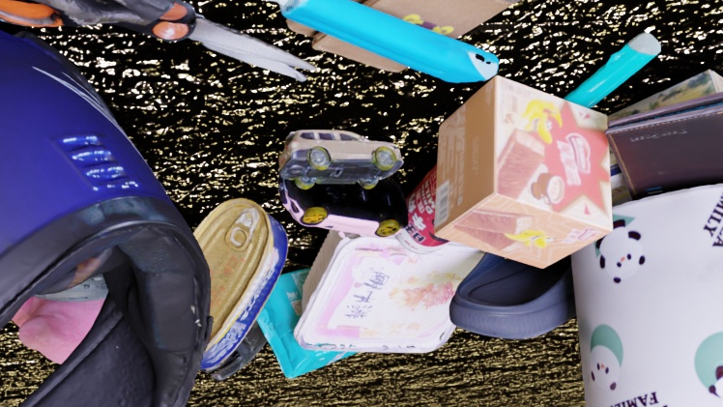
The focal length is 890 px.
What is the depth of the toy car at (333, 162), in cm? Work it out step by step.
Opposite edges: (278, 158), (402, 158)
True size: about 9.0 cm
Size in pixels = 402 - 278 = 124 px
Depth = focal length * true size / size in pixels = 890 * 9.0 / 124 = 64.6 cm
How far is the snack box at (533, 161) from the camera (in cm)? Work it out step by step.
Opposite edges: (522, 84), (523, 263)
True size: about 12.4 cm
Size in pixels = sqrt((523 - 522)^2 + (263 - 84)^2) = 179 px
Depth = focal length * true size / size in pixels = 890 * 12.4 / 179 = 61.7 cm
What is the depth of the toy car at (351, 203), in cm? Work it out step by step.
Opposite edges: (285, 208), (406, 206)
True size: about 9.5 cm
Size in pixels = sqrt((406 - 285)^2 + (208 - 206)^2) = 121 px
Depth = focal length * true size / size in pixels = 890 * 9.5 / 121 = 69.9 cm
